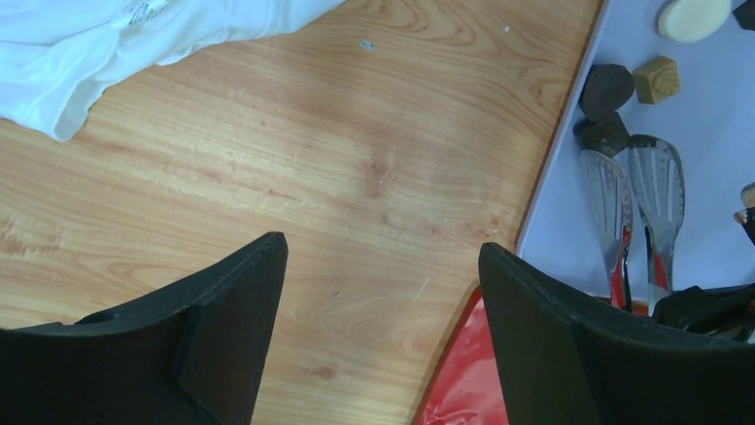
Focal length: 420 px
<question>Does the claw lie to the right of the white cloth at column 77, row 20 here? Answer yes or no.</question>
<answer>yes</answer>
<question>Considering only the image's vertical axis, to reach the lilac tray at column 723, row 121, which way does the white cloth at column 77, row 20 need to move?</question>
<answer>down</answer>
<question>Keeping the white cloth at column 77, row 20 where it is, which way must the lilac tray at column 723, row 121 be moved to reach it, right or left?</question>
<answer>left</answer>
